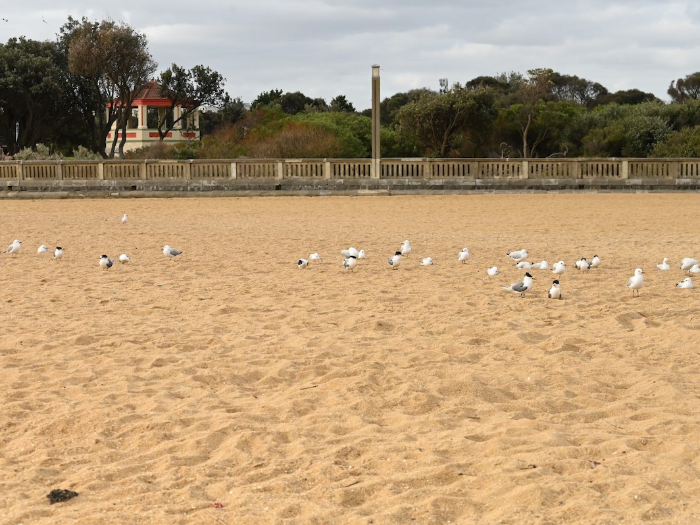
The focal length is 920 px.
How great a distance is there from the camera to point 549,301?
10.6m

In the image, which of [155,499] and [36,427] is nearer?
[155,499]

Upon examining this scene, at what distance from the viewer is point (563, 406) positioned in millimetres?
6577

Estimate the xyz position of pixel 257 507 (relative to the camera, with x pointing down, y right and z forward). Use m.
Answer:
(1.25, -0.47, 4.68)

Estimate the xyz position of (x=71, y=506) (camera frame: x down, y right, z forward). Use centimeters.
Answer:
(125, -143, 469)

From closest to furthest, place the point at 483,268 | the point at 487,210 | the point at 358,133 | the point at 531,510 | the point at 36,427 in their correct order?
1. the point at 531,510
2. the point at 36,427
3. the point at 483,268
4. the point at 487,210
5. the point at 358,133

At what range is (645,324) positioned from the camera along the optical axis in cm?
929

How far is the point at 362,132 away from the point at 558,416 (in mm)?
45421

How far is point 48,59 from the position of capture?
182ft

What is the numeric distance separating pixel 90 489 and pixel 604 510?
2.70m

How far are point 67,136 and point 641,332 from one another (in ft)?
189

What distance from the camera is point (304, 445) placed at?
18.6 ft

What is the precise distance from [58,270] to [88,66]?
144ft

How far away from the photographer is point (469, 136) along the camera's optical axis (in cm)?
5278

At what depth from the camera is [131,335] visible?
8.89 m

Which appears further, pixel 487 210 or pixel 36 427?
pixel 487 210

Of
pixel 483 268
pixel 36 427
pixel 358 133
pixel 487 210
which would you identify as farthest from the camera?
pixel 358 133

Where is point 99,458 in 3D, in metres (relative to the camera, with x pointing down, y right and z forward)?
(1.17, -1.49, 5.45)

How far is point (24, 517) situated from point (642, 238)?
1546cm

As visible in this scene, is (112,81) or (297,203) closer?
(297,203)

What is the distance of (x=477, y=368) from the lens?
25.0 ft

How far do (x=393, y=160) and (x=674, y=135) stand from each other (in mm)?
16189

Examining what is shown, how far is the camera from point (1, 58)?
53796mm
